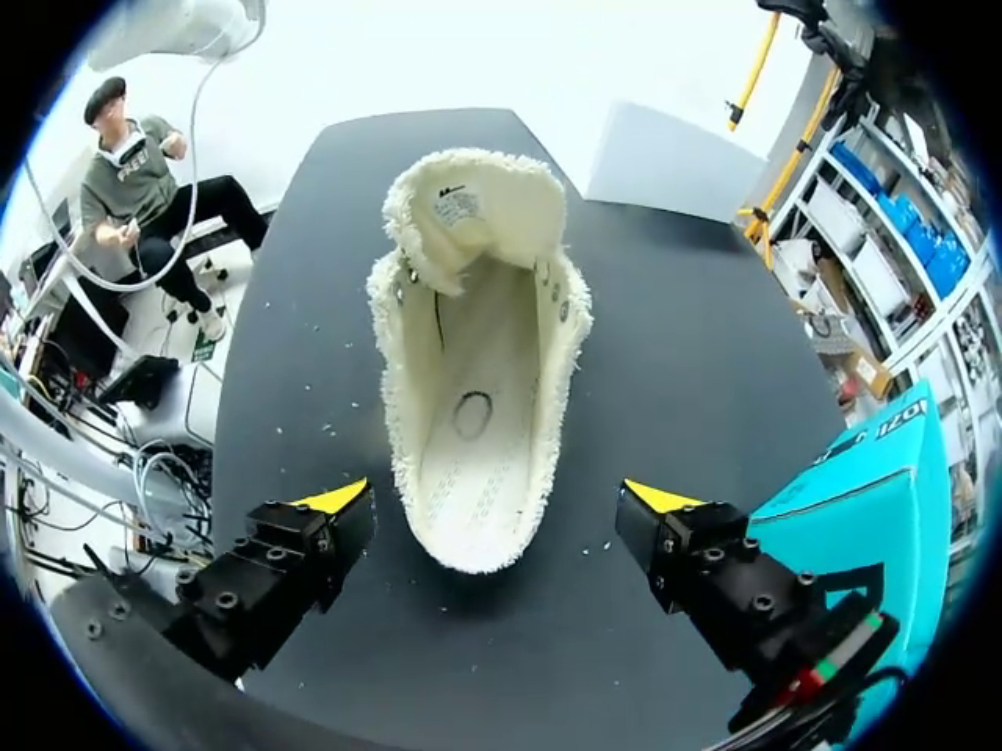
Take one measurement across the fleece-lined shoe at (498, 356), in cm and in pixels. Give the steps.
Real size ≈ 8.5 cm
Opposite edges: (383, 373), (581, 345)
Size in the image = √((581 - 383)² + (373 - 345)²) = 200 px
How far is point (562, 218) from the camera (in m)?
0.147
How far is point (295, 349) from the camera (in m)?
0.219
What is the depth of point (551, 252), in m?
0.169
